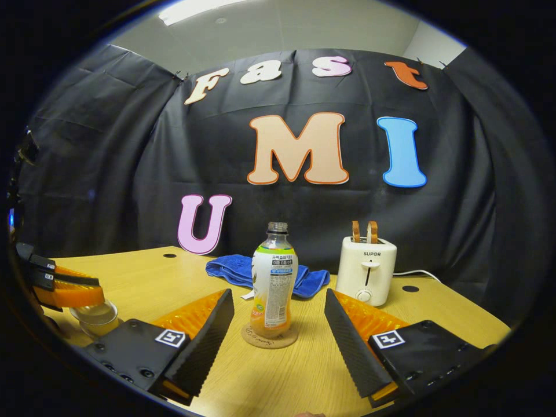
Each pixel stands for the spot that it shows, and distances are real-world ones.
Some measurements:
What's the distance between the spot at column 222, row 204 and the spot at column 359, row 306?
About 30.0in apart.
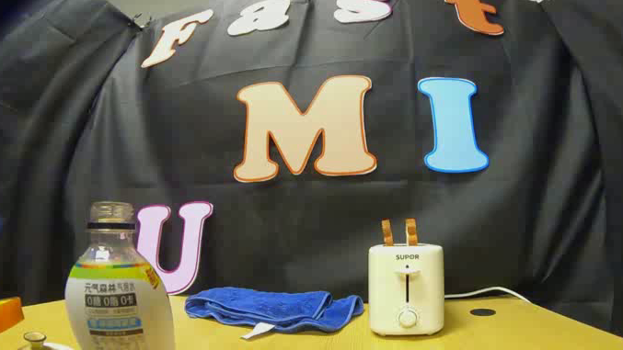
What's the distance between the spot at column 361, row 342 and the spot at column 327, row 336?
About 2.5in apart.
